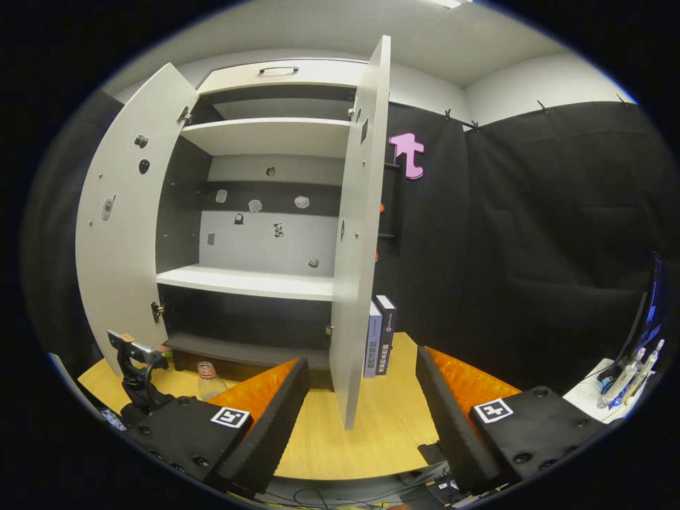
What is the distance between the camera and pixel (508, 297)? Measure in cm. Digits only. 81.5
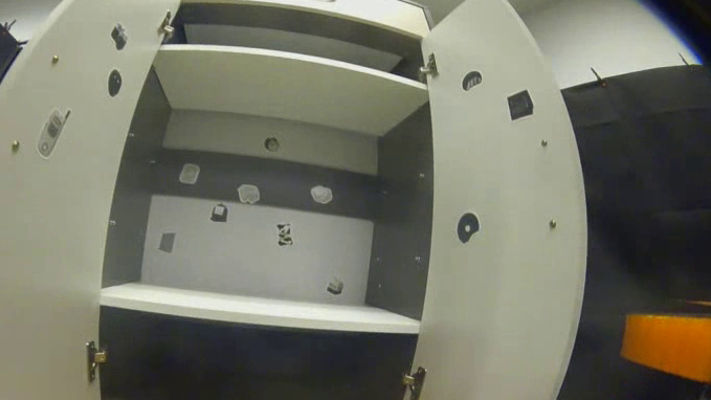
What is the distance between the camera and pixel (537, 392)? Measure in cm. Digits only. 24.5
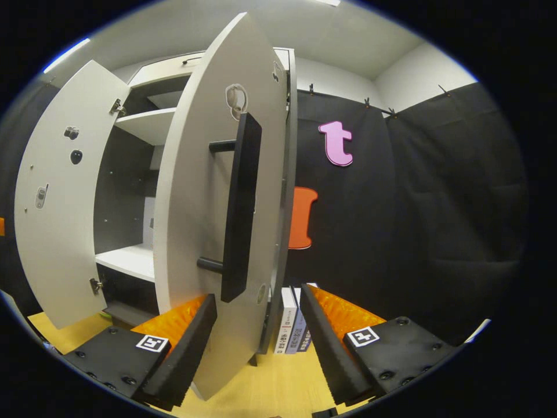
What is the distance between the camera and pixel (191, 217)? Measure in cm. Digits only. 13.4
